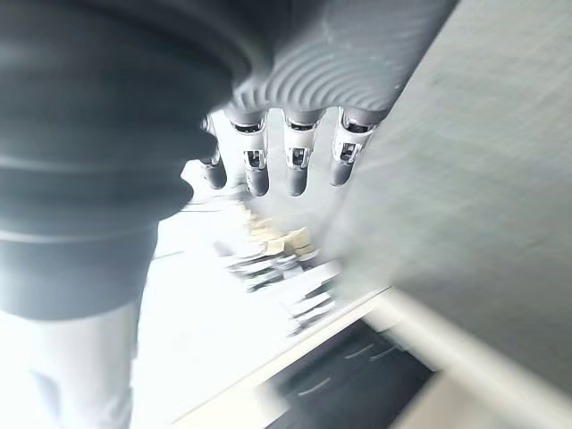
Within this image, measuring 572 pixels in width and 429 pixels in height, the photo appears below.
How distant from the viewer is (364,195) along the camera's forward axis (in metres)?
0.86

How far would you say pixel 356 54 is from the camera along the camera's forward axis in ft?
0.21

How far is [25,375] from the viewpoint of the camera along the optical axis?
0.06m

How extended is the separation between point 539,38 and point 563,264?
0.43m

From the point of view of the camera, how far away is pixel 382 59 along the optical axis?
67mm

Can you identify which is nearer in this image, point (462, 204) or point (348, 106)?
point (348, 106)

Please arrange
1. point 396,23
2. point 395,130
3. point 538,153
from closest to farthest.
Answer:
point 396,23
point 538,153
point 395,130

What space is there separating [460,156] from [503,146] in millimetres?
81

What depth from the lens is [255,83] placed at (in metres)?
0.07

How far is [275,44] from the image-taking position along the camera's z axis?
0.06 meters

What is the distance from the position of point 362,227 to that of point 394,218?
0.355ft

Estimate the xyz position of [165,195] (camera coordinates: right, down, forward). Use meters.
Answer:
(-0.023, -0.008, 0.061)

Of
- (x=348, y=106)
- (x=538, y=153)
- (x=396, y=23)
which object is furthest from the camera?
(x=538, y=153)

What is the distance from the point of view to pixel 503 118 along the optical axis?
57.8 cm

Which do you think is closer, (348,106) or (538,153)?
(348,106)

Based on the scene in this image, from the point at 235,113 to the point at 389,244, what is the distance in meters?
0.83

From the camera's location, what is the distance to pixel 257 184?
190 millimetres

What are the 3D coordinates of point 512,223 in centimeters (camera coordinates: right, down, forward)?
(51.4, -1.3, 60.4)

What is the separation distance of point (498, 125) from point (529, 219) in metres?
0.20

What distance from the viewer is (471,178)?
64.5cm

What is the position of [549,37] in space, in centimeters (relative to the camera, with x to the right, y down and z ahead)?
(50.5, -35.1, 49.7)

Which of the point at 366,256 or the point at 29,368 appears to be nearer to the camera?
the point at 29,368
